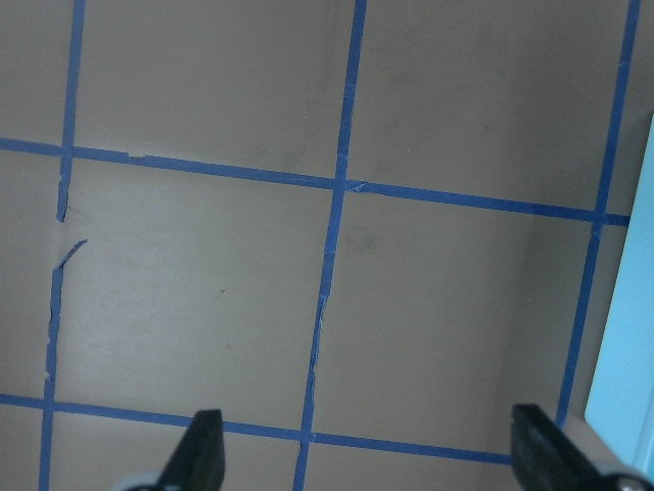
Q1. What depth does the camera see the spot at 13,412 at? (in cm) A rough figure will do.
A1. 45 cm

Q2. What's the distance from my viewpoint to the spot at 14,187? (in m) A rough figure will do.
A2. 0.43 m

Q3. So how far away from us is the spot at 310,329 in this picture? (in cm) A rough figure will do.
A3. 44 cm

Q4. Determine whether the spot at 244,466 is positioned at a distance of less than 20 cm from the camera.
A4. no

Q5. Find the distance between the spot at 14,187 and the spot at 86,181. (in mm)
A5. 66 mm

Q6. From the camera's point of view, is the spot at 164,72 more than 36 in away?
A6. no

